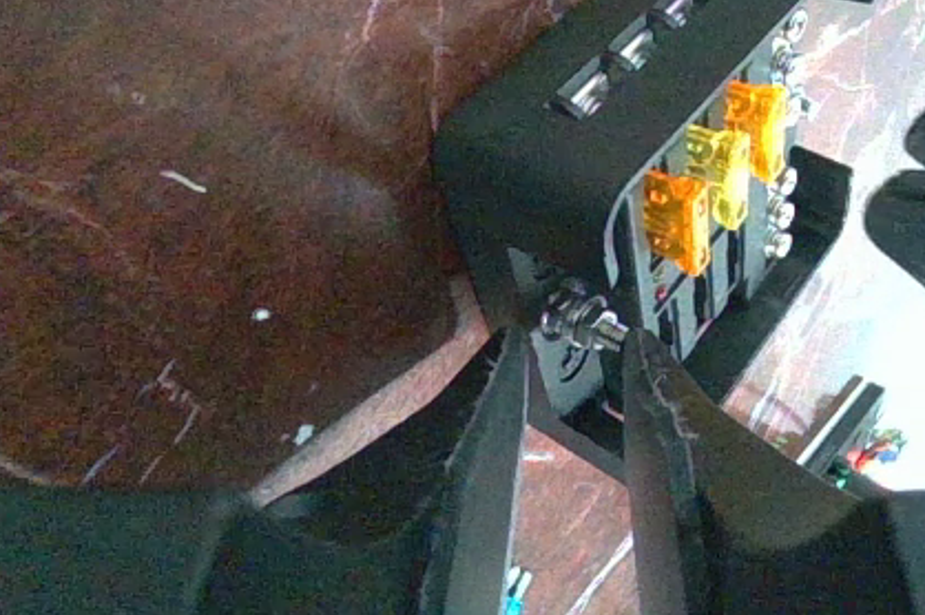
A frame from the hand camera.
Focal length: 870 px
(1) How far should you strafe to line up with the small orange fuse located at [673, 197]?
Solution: Right: 21 mm
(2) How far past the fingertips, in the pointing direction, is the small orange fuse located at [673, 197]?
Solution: Approximately 7 mm
